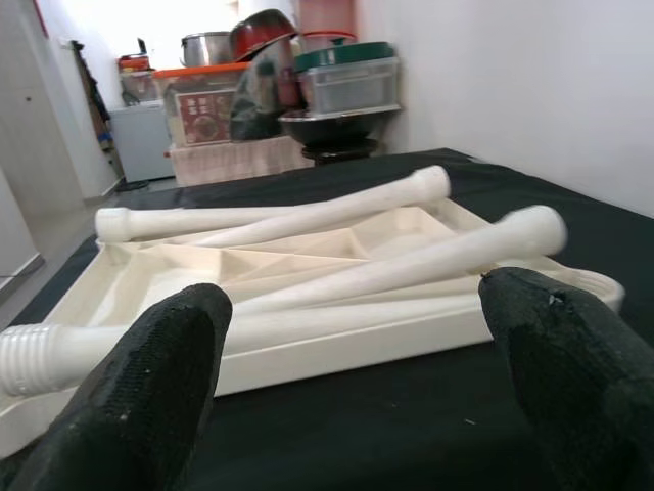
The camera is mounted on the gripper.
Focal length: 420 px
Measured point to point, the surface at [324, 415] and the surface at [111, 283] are 33.1cm apart.
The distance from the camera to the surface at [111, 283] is 49.0cm.
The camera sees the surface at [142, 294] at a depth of 47.2cm.
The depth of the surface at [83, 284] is 46.6cm.
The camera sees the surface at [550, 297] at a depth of 7.7cm.
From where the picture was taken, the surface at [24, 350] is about 27.9cm away.
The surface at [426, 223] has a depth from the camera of 56.1cm.
